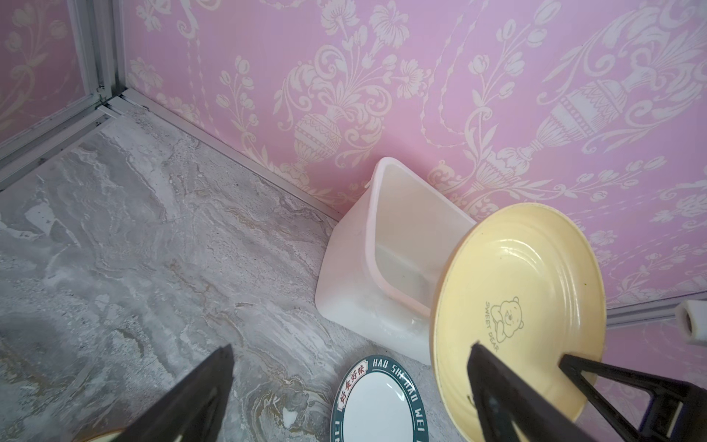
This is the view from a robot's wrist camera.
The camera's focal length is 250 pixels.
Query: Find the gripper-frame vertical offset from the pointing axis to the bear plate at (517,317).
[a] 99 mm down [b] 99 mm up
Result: a
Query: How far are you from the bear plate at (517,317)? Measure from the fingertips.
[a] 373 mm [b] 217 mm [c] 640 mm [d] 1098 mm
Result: b
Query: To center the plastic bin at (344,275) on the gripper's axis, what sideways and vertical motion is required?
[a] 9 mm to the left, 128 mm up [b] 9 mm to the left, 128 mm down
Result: b
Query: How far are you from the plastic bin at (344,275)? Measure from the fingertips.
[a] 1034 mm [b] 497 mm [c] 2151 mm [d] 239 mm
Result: d
